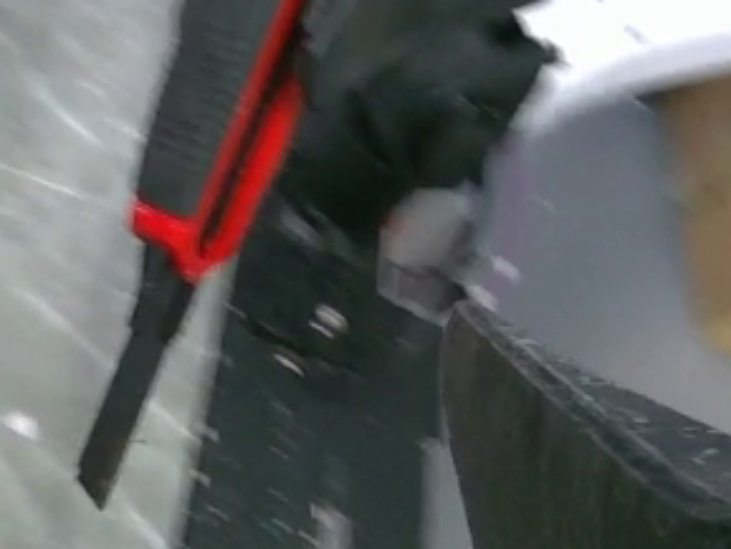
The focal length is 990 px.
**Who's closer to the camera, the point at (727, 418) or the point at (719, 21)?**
point at (719, 21)

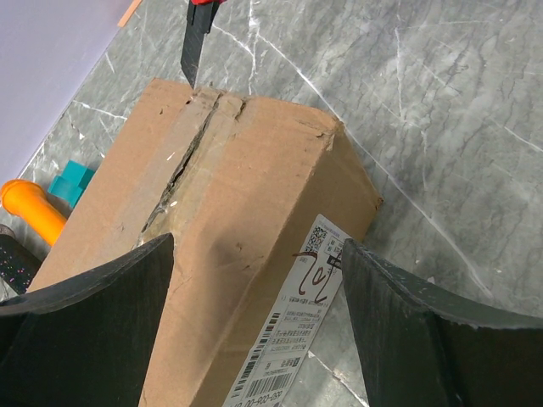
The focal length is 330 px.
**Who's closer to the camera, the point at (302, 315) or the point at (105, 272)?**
point at (105, 272)

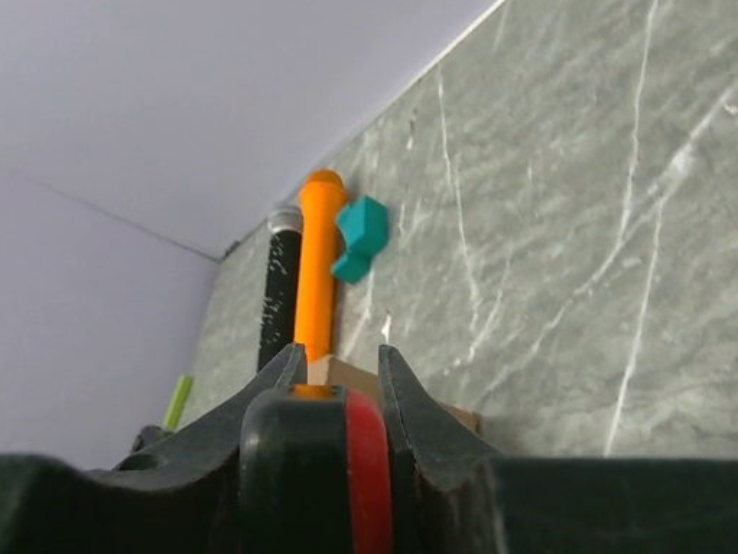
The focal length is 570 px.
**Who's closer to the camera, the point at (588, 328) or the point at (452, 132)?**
point at (588, 328)

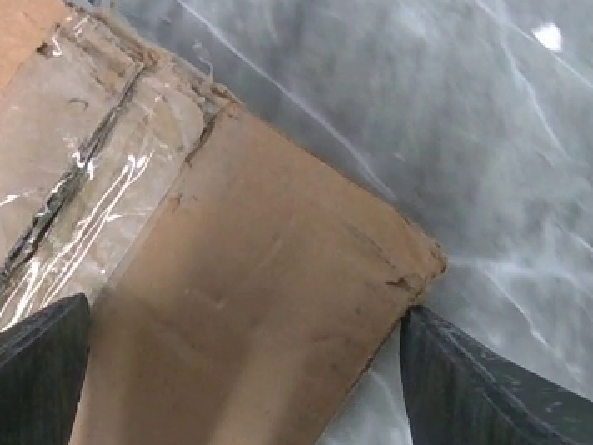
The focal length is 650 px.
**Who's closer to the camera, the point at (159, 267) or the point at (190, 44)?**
point at (159, 267)

